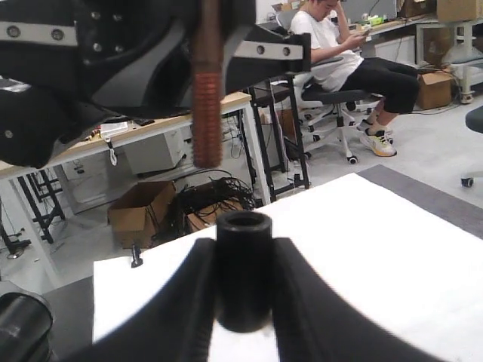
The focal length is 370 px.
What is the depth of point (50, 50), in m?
0.154
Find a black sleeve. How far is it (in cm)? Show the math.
Pixel: (243, 295)
Opposite edges: (244, 210), (244, 332)
Size in pixels = 332 - 210 = 122 px
True size ≈ 3.5 cm
Distance = focal length · true size / size in pixels = 370 · 3.5 / 122 = 10.6 cm
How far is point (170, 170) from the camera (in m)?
3.320
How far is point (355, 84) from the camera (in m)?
2.594
